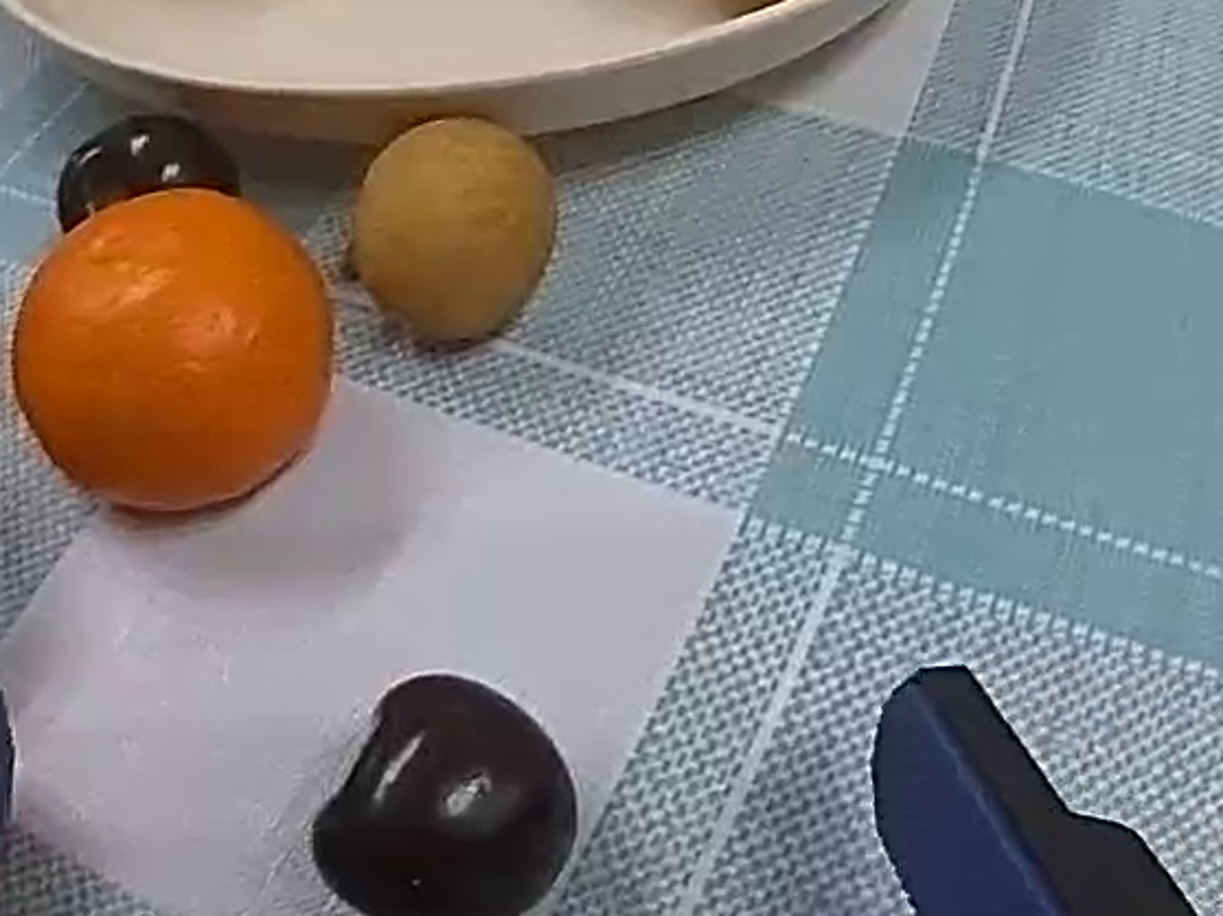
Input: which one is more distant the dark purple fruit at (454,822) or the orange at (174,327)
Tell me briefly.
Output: The orange is further away.
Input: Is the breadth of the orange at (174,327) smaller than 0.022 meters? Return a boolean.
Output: false
